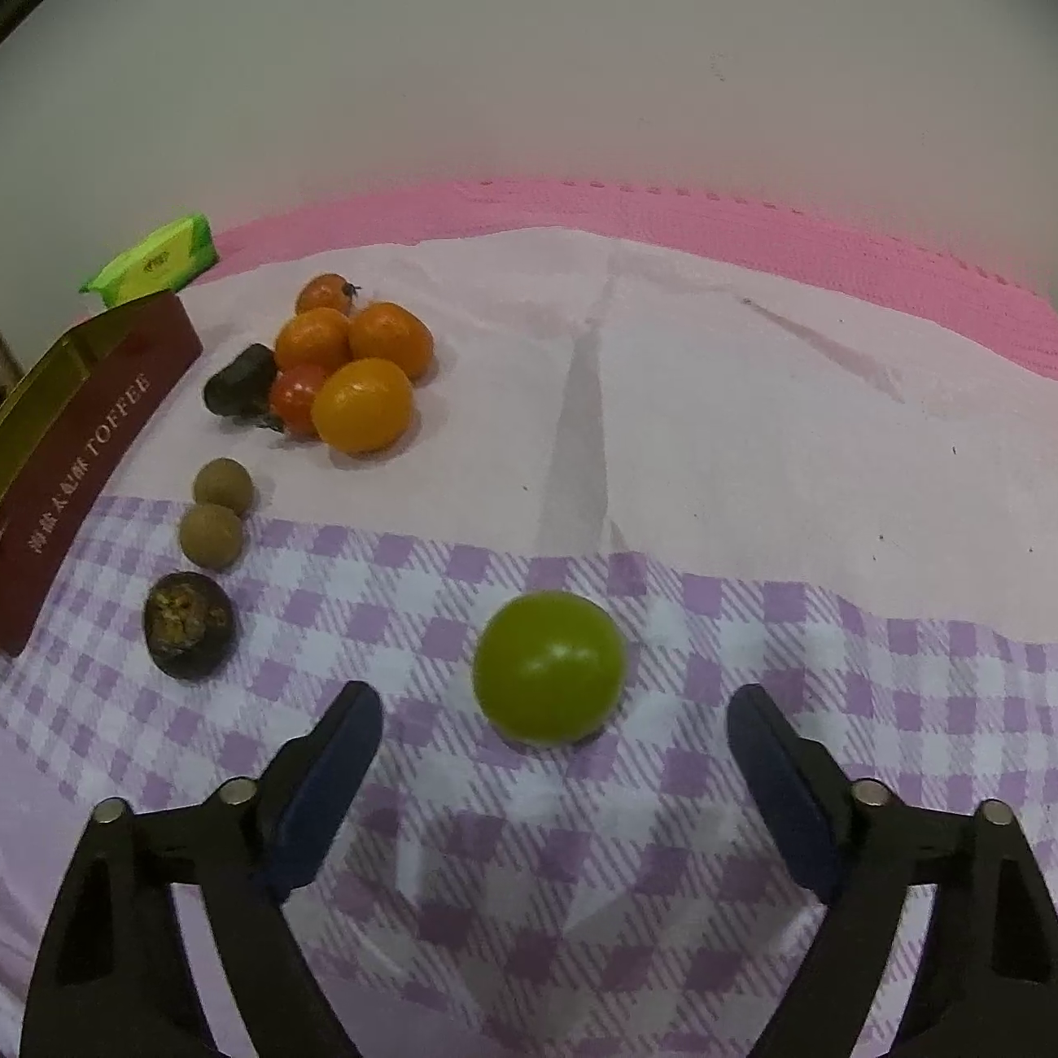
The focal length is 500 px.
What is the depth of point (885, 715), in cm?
12.2
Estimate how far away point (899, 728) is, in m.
0.119
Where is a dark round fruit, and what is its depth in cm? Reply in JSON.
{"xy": [190, 625], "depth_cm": 12.8}
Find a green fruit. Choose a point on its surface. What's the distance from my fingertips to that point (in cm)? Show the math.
Where the fingertips would meet: pixel (554, 690), depth ≈ 12.9 cm
Green fruit: pixel (549, 666), depth ≈ 10.6 cm
Forward = object depth - fingertip depth = 10.6 - 12.9 = -2.3 cm
Right of the fingertips ≈ -0.1 cm
Down from the fingertips ≈ -1.2 cm
Straight-line distance = √(forward² + right² + down²) = √((-2.3)² + (-0.1)² + (-1.2)²) = 2.6 cm
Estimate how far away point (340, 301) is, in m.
0.236
